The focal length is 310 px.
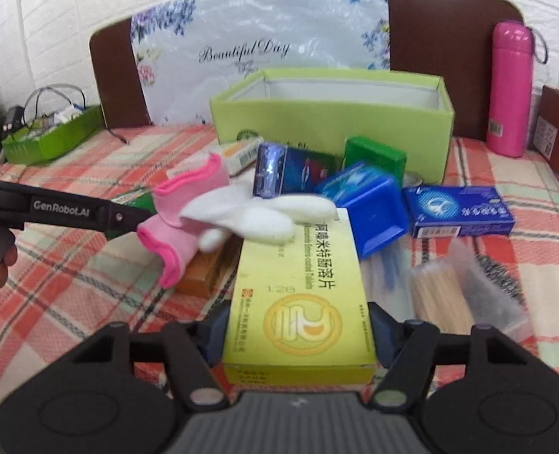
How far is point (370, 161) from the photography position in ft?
0.93

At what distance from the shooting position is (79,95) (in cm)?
66.8

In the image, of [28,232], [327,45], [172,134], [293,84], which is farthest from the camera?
[172,134]

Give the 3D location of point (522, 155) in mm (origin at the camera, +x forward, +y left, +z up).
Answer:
(355, -359, 110)

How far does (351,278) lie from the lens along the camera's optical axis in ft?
0.46

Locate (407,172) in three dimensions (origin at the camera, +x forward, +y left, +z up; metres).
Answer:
(0.319, -0.140, 0.060)

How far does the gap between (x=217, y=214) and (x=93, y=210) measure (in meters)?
0.08

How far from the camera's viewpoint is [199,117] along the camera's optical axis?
58.6cm

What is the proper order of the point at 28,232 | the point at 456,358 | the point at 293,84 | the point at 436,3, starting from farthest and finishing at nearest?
the point at 293,84
the point at 28,232
the point at 436,3
the point at 456,358

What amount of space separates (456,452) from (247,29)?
55.8cm

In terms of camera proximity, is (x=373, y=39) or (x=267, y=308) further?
(x=373, y=39)

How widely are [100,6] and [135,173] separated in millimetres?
474

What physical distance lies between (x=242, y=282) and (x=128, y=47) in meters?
0.64

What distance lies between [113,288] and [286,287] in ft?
0.65

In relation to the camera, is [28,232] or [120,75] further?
[120,75]

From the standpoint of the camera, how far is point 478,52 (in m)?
0.34

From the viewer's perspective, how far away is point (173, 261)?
204mm

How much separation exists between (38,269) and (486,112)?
0.66 meters

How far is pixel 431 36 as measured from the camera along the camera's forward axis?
1.176 feet

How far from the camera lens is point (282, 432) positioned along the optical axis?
1.84 inches

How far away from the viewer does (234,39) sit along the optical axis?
18.27 inches

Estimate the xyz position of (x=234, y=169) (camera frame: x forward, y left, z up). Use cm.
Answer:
(32.0, 4.6, 5.9)
